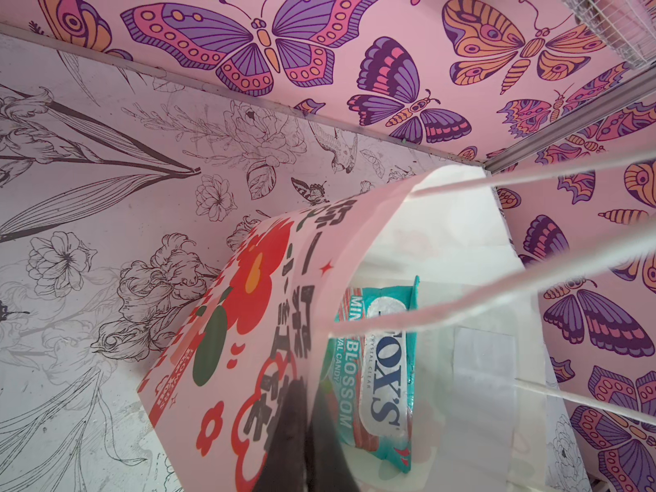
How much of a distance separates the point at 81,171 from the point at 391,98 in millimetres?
513

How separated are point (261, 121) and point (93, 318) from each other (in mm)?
344

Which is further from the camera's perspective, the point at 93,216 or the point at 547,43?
the point at 547,43

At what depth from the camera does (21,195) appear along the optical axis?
25.6cm

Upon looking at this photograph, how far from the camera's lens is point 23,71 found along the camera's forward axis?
0.285m

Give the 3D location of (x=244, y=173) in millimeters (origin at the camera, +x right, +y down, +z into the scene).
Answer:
(-127, -102, 402)

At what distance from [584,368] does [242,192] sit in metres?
0.840

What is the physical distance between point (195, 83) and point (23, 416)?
1.417 feet

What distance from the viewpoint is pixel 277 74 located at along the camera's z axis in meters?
0.445

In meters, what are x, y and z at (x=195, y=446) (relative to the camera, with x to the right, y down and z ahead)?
(-0.064, 0.090, 0.128)

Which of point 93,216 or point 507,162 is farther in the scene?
point 507,162

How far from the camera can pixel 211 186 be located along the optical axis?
368mm

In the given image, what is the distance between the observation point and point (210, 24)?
1.165 ft

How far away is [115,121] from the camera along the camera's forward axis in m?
0.324

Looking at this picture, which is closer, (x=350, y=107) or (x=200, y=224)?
(x=200, y=224)

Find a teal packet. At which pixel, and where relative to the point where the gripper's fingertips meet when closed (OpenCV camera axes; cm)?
(382,383), offset (4.8, 4.6, 11.5)

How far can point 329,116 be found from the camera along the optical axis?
1.822 feet

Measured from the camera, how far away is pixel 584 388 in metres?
0.693
